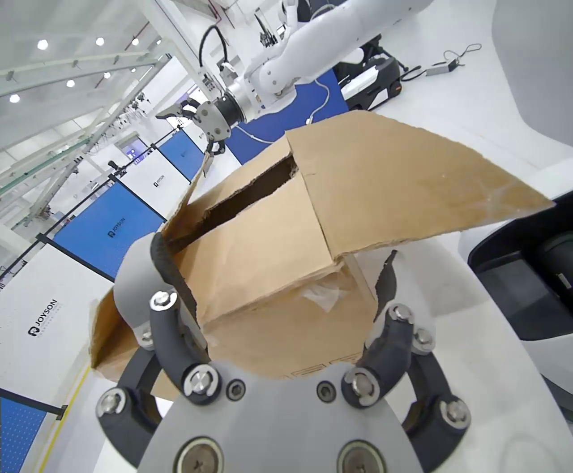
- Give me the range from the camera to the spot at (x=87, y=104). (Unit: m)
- about 6.740 meters
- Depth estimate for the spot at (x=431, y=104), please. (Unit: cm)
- about 168.9 centimeters
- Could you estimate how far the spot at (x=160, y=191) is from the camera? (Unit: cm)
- about 361.2 centimeters
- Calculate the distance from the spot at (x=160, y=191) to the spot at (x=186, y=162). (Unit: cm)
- about 126.7 centimeters
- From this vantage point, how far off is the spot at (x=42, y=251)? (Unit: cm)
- about 209.1 centimeters
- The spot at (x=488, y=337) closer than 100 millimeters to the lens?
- no
